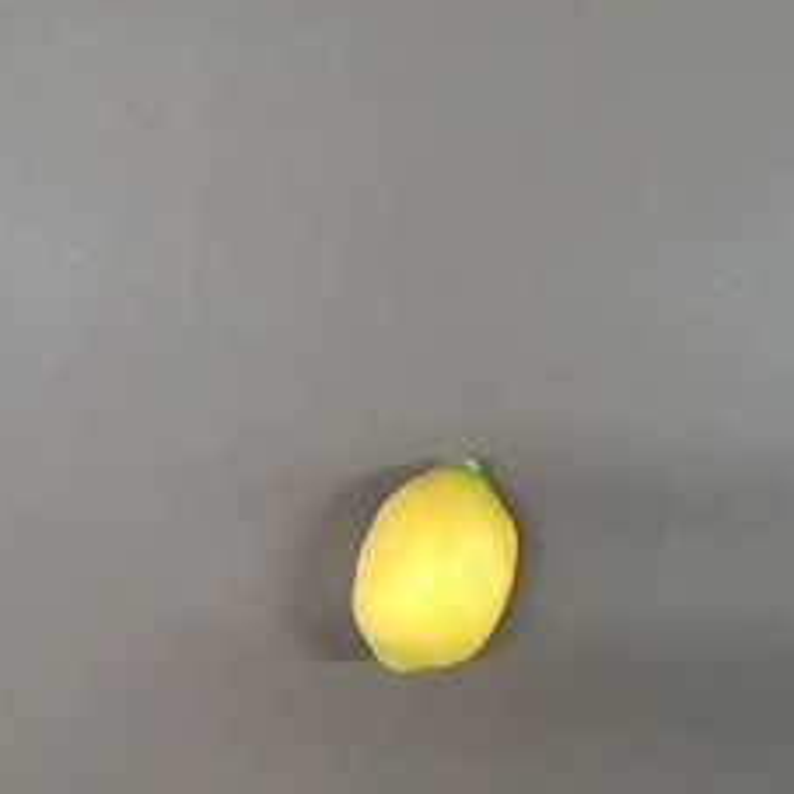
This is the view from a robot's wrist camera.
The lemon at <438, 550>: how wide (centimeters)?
6.4 centimeters.
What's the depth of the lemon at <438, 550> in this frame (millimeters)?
547 millimeters.
